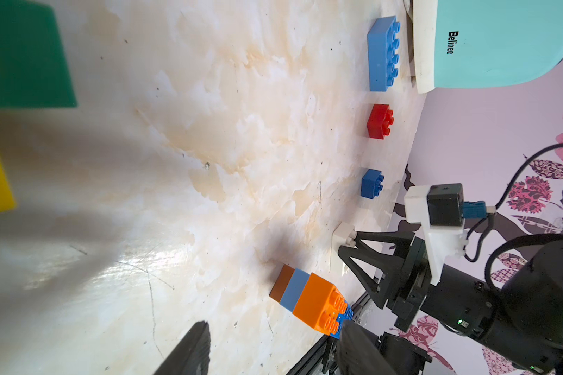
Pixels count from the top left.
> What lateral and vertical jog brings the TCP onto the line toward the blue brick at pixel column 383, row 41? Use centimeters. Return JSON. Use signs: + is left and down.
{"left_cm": -11.4, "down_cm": -11.7}
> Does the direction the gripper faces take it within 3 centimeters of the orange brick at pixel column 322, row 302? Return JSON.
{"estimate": false}
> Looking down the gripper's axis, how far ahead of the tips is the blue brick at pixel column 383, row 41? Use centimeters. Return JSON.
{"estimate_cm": 22.3}
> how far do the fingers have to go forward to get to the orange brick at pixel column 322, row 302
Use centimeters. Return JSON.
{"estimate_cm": 5.3}
